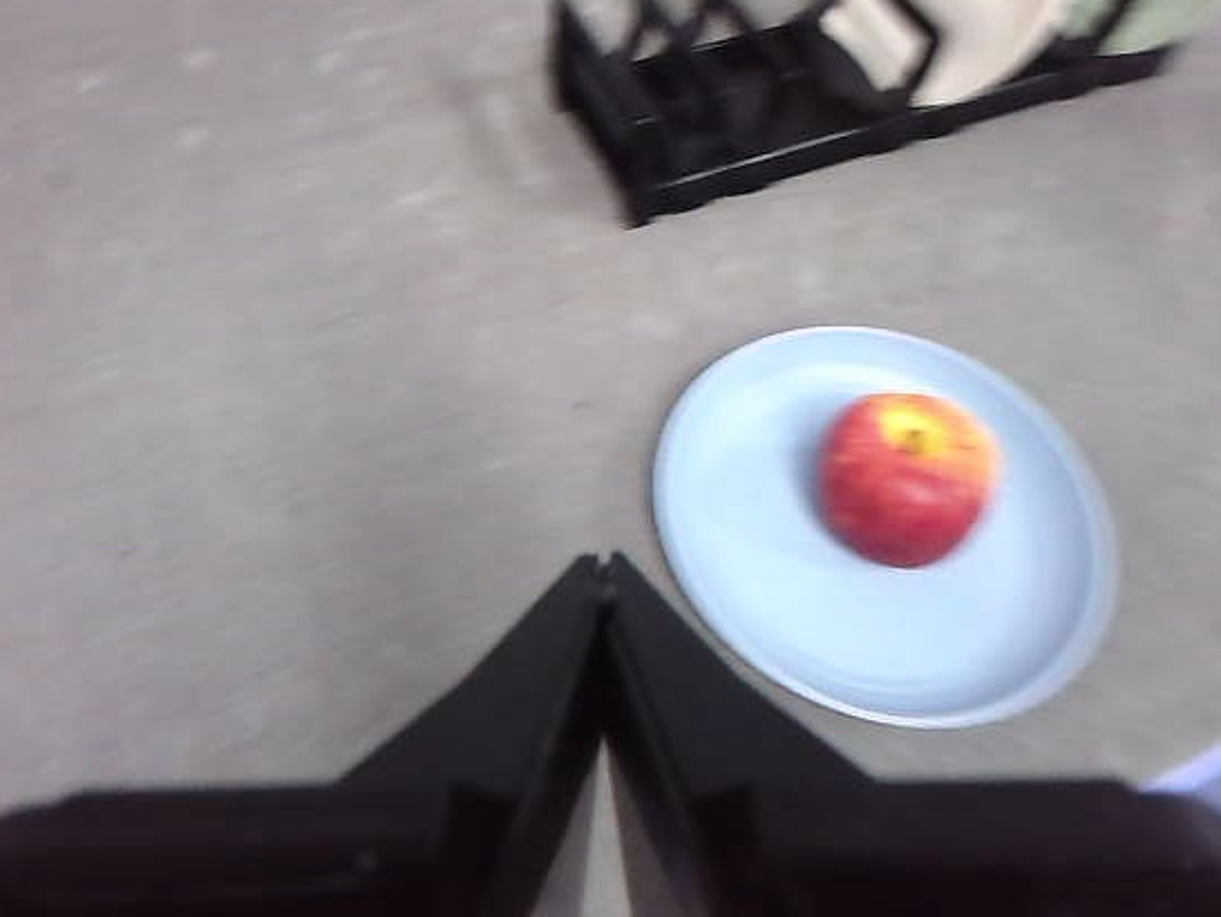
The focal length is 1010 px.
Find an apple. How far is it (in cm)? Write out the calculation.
Location: (909, 468)
Endpoints: (864, 555), (942, 399)
Apparent size = √((942 − 864)² + (555 − 399)²) = 174 px
Real size ≈ 7.8 cm
Depth = focal length × real size ÷ apparent size = 1010 × 7.8 ÷ 174 = 45.3 cm
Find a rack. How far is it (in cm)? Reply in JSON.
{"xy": [696, 121], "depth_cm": 59.8}
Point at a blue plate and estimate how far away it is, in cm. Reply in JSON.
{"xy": [953, 643], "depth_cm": 44.0}
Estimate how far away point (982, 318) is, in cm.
55.2
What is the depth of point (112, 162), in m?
0.582
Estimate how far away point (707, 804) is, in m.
0.068
